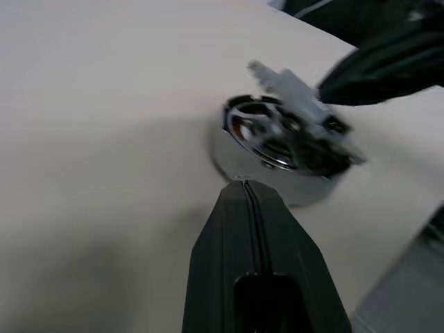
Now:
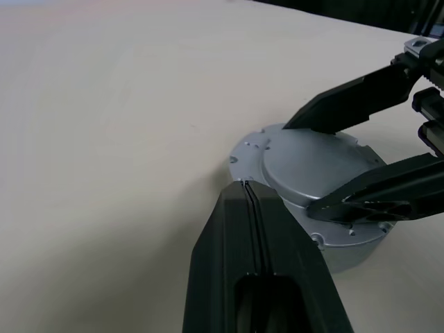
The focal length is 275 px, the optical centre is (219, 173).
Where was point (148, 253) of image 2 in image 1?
[136, 144]
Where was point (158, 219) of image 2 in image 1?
[152, 128]
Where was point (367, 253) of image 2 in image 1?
[309, 189]
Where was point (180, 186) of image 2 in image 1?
[177, 114]
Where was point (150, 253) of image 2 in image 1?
[138, 145]
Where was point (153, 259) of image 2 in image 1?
[139, 148]
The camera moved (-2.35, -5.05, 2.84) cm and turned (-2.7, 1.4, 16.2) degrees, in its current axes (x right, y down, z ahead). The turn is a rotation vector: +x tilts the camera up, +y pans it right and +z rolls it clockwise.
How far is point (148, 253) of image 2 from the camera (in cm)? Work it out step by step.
Match in image 1: (136, 144)
Lens distortion: small
Corrected for the turn = (136, 144) rotated by (2.7, -1.4, -16.2) degrees = (122, 156)
Shift in y = 156 - 253 = -97 px
Pixels from centre = 156 - 173 = -17 px
Depth = (focal length × move down - pixels from centre × move ahead) / shift = (275 × (-5.05) - (-17) × 2.84) / (-97) = (-1388.75 - (-48.28)) / (-97) = -1340.47 / (-97) = 13.8 cm
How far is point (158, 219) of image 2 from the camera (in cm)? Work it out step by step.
Match in image 1: (152, 128)
Lens distortion: small
Corrected for the turn = (152, 128) rotated by (2.7, -1.4, -16.2) degrees = (133, 136)
Shift in y = 136 - 219 = -83 px
Pixels from centre = 136 - 173 = -37 px
Depth = (focal length × move down - pixels from centre × move ahead) / shift = (275 × (-5.05) - (-37) × 2.84) / (-83) = (-1388.75 - (-105.08)) / (-83) = -1283.67 / (-83) = 15.5 cm
